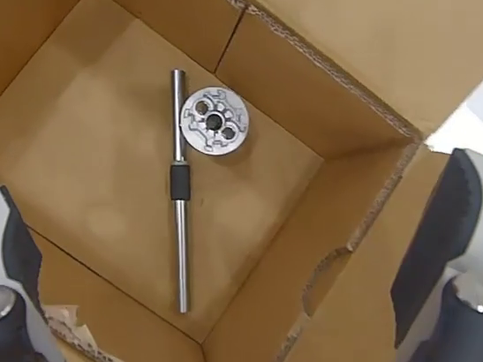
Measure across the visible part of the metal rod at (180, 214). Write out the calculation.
Actual size: about 22.4 cm
Edge pixels: (175, 69), (184, 312)
Size in pixels = sqrt((184 - 175)^2 + (312 - 69)^2) = 243 px
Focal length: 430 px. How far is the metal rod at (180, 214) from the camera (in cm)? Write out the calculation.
Distance = focal length * actual size / size in pixels = 430 * 22.4 / 243 = 39.6 cm
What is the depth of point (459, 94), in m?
0.28
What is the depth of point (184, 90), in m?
0.41
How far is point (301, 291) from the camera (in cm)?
30.2
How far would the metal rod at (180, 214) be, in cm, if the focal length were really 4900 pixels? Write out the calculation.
Distance = focal length * actual size / size in pixels = 4900 * 22.4 / 243 = 451.7 cm
